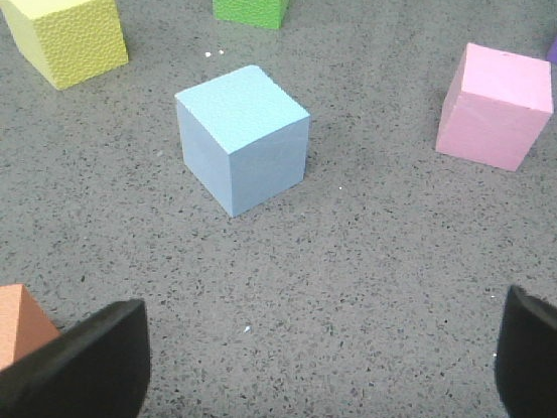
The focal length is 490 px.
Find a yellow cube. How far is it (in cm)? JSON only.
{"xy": [71, 36], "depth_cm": 35.4}
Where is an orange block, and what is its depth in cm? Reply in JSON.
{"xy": [27, 328], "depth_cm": 21.3}
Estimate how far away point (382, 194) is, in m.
0.348
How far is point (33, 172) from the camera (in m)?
0.325
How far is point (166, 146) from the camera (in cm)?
35.3
